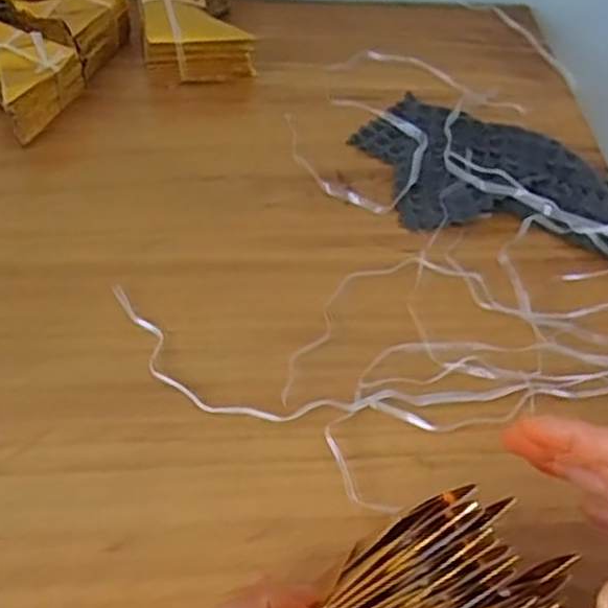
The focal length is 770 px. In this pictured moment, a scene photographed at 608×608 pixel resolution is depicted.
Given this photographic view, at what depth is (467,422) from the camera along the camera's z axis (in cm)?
41.5

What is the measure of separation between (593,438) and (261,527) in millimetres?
162

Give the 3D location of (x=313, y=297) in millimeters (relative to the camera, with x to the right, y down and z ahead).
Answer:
(6, -4, 462)

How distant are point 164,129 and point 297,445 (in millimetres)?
268

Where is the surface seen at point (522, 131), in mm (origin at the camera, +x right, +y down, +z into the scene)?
(154, -121, 552)

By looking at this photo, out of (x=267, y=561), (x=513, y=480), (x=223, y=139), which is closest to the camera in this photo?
(x=267, y=561)

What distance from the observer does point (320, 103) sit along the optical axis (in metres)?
0.580

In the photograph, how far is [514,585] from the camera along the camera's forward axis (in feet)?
1.020

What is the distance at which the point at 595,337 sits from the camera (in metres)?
0.451

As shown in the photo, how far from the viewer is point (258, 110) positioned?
57.1 centimetres

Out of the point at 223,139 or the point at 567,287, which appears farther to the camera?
the point at 223,139

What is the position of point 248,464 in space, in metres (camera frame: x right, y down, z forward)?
(-0.029, 0.082, 0.390)

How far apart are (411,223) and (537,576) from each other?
0.842ft

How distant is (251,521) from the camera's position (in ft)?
1.222

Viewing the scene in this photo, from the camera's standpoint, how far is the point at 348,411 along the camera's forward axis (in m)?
0.413

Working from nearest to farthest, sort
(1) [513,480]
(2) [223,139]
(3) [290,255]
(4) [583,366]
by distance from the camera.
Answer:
(1) [513,480], (4) [583,366], (3) [290,255], (2) [223,139]

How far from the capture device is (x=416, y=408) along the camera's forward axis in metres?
0.417

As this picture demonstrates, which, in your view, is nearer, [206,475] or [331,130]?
[206,475]

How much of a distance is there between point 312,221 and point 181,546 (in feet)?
0.766

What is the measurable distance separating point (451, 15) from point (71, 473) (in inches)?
19.78

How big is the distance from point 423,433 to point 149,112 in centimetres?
31.4

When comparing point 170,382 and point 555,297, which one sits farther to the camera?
point 555,297

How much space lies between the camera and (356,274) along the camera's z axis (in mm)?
476
